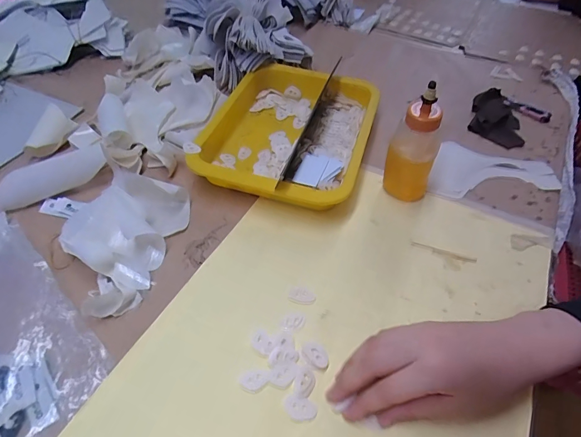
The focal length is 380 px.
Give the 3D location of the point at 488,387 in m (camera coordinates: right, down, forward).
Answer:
(0.144, 0.123, 0.276)

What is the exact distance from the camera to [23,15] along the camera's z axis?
614 millimetres

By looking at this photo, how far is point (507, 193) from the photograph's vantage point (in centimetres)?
46.4

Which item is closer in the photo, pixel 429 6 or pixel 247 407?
pixel 247 407

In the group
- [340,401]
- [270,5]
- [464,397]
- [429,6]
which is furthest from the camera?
[429,6]

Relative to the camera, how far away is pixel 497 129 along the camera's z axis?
530 millimetres

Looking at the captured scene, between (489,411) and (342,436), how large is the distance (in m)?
0.11

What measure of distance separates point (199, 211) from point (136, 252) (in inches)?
3.41

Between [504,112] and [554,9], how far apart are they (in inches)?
23.02

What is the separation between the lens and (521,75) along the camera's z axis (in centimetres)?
63.7

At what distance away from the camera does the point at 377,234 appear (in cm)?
41.7

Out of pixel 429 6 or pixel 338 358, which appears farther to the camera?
pixel 429 6

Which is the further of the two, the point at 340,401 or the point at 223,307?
the point at 223,307

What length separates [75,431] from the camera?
11.51 inches

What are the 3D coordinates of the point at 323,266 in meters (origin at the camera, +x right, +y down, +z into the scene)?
(0.034, 0.048, 0.386)

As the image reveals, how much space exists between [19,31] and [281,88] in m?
0.44

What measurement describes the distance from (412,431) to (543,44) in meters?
0.85

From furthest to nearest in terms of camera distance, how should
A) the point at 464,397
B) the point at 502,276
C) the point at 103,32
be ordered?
the point at 103,32 → the point at 502,276 → the point at 464,397

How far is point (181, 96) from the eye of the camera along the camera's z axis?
540 millimetres

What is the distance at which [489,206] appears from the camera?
44.9 centimetres

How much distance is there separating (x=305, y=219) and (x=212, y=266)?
0.11m

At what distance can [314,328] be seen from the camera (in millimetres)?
346

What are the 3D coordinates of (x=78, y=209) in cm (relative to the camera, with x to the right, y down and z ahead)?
(-23.8, -1.0, 42.6)
